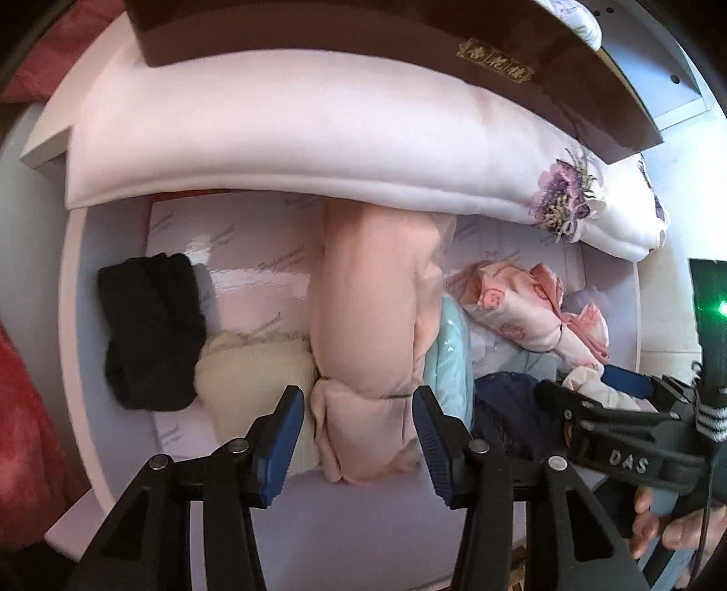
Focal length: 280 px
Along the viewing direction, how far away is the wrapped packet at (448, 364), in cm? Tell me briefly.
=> The wrapped packet at (448, 364) appears at a camera distance of 14.3 cm.
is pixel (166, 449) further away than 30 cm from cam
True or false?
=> False
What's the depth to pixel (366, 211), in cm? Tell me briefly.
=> Along the camera's viewing axis, pixel (366, 211) is 10.5 cm out.
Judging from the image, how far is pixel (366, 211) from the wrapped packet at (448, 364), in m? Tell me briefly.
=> Between pixel (366, 211) and the wrapped packet at (448, 364), the distance is 0.090 m.
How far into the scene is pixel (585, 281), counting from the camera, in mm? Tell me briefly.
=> The range from the camera to pixel (585, 281) is 240 mm.
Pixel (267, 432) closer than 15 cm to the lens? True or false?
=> True
